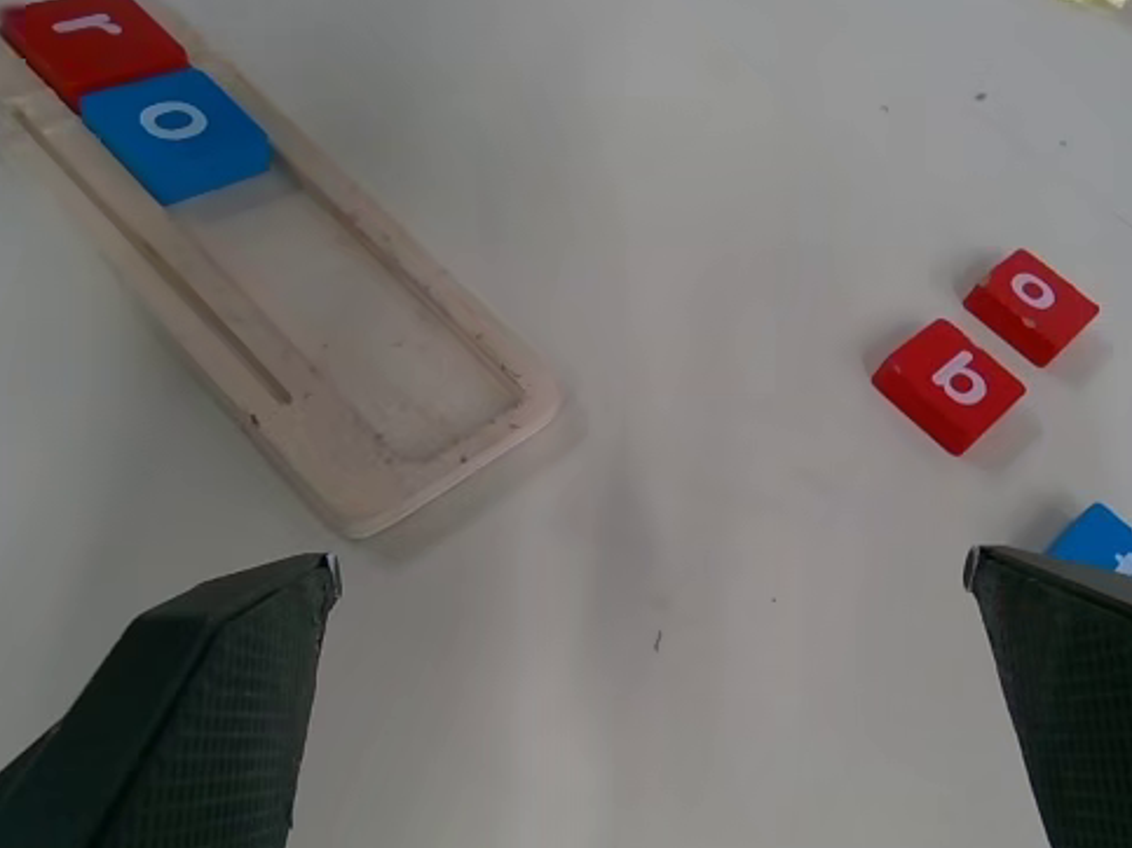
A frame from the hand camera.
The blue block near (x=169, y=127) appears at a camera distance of 24 centimetres.
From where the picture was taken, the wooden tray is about 22 centimetres away.
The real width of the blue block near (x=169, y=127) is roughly 3 centimetres.
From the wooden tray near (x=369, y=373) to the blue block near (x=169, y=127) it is 9 centimetres.
